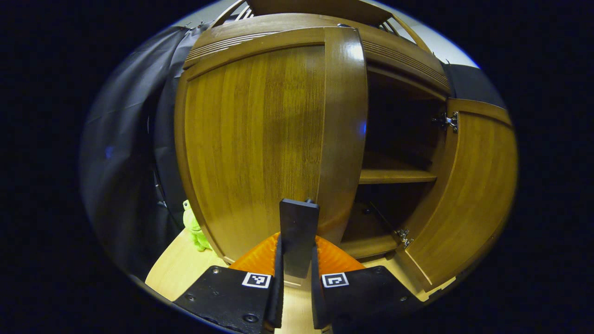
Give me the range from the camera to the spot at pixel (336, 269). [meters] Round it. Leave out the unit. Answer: 0.07
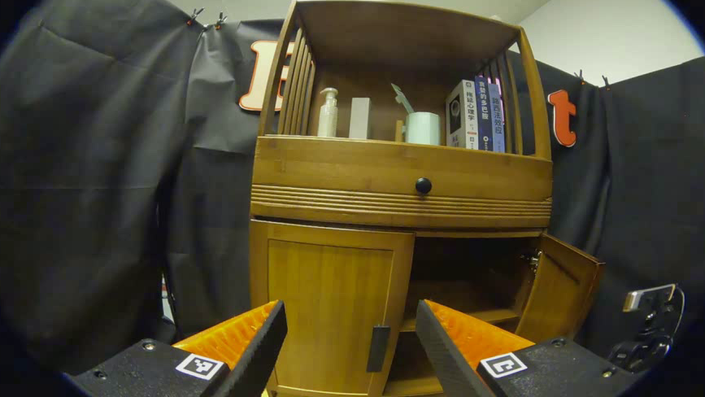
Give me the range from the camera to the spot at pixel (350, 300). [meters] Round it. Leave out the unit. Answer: 0.41
